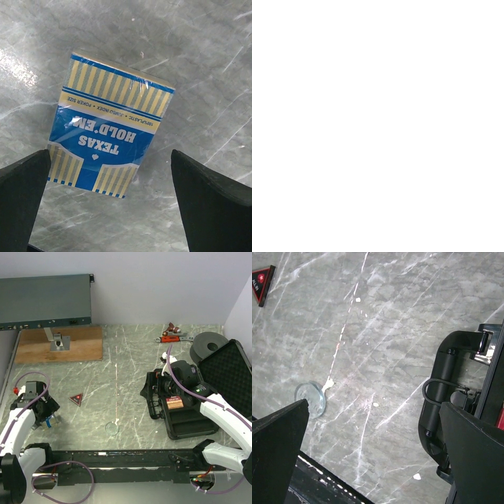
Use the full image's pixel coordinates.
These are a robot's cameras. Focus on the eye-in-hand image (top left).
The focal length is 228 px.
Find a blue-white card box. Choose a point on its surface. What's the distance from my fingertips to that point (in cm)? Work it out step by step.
Where the fingertips would meet: at (108, 154), depth ≈ 14.9 cm
Blue-white card box: at (111, 140), depth ≈ 15.0 cm
Forward = object depth - fingertip depth = 15.0 - 14.9 = 0.1 cm
Right of the fingertips ≈ 0.2 cm
Down from the fingertips ≈ -0.9 cm
Total distance = √(forward² + right² + down²) = √(0.1² + 0.2² + (-0.9)²) = 0.9 cm
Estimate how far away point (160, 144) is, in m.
0.180
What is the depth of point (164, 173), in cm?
19.3
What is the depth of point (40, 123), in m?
0.163
